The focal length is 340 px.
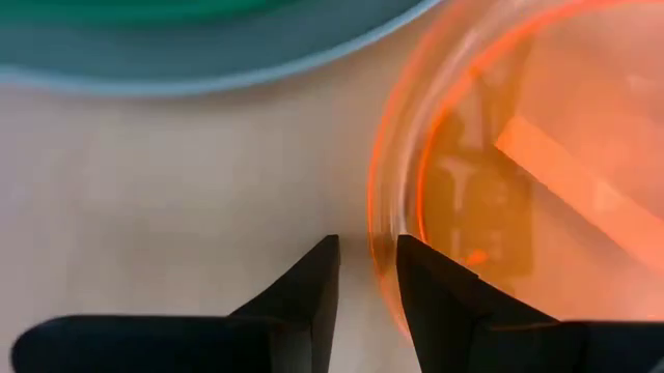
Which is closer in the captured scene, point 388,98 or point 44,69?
point 44,69

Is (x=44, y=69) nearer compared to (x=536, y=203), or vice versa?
(x=44, y=69)

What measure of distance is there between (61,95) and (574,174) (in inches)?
6.51

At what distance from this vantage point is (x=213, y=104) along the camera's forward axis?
99 millimetres

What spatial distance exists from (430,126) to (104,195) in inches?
4.02

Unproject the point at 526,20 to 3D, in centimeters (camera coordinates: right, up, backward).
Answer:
(6.3, 5.6, -10.9)

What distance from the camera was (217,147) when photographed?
0.331 ft

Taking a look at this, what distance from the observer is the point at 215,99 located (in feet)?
0.324

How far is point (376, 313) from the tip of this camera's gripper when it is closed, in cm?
2.4

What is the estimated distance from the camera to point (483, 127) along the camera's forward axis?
4.43 inches

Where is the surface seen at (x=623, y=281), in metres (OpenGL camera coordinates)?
(0.109, -0.035, -0.126)

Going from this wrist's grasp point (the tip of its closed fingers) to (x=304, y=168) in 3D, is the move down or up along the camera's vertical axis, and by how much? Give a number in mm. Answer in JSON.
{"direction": "up", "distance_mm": 26}

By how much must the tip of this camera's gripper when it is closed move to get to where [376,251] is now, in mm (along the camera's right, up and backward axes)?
(4, -1, -2)

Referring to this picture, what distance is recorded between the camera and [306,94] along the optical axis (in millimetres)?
102

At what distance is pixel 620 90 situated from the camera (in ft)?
0.387

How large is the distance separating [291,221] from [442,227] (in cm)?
5.1

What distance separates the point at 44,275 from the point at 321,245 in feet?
0.270

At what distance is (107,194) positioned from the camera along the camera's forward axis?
0.322 feet

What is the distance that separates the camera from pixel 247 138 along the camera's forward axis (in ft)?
0.333

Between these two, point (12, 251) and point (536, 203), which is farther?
point (536, 203)

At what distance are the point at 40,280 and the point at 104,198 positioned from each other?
0.100 feet

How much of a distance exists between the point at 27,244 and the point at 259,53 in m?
0.087

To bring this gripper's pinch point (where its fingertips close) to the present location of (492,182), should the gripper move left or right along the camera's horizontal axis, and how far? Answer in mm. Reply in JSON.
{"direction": "right", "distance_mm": 44}

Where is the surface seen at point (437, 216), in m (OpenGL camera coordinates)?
(0.034, -0.009, -0.113)

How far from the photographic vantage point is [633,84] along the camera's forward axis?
11.8 centimetres
